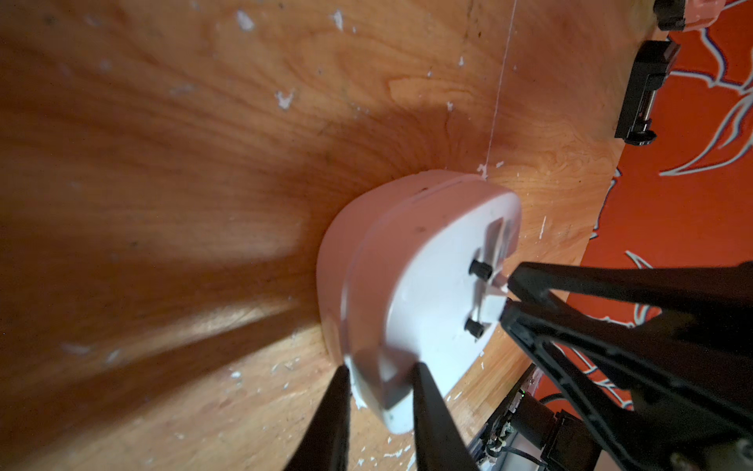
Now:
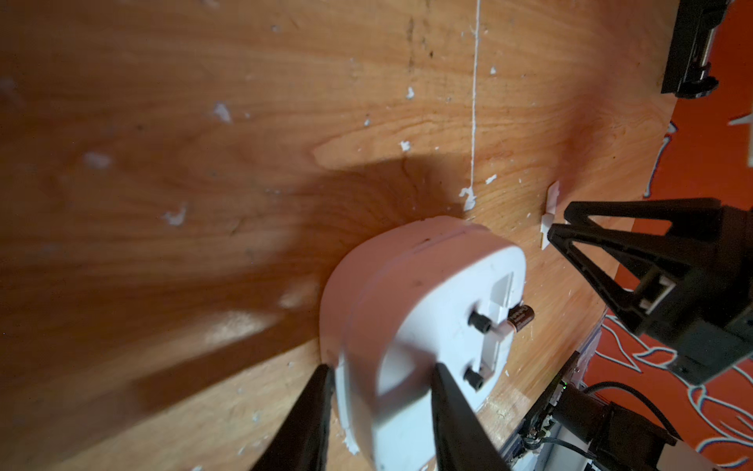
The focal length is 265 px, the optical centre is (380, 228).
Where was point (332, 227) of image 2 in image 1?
[388, 159]
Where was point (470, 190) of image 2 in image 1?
[484, 168]
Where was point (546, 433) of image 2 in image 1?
[502, 443]
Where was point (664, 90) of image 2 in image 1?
[616, 134]
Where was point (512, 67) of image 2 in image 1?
[526, 70]
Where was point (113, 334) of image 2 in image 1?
[211, 196]
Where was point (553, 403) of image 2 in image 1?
[512, 410]
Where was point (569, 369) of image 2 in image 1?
[526, 380]
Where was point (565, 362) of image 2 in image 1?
[523, 373]
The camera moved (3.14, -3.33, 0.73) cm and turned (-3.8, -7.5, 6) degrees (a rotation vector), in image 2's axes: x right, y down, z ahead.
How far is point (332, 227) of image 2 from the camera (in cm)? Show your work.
Same point in image 1: (388, 159)
Lens distortion: small
With the camera's turn undone = (388, 159) rotated by (3.8, 7.5, -6) degrees = (415, 137)
Shift in y = 137 - 227 = -90 px
Pixels from centre = 137 - 228 = -91 px
Depth = (focal length × move down - pixels from centre × move ahead) / shift = (265 × (-3.33) - (-91) × 0.73) / (-90) = (-882.45 - (-66.43)) / (-90) = -816.02 / (-90) = 9.1 cm
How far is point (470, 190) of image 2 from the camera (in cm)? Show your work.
Same point in image 1: (484, 168)
Lens distortion: small
With the camera's turn undone = (484, 168) rotated by (3.8, 7.5, -6) degrees = (520, 131)
Shift in y = 131 - 190 = -59 px
Pixels from centre = 131 - 228 = -97 px
Depth = (focal length × move down - pixels from centre × move ahead) / shift = (265 × (-3.33) - (-97) × 0.73) / (-59) = (-882.45 - (-70.81)) / (-59) = -811.64 / (-59) = 13.8 cm
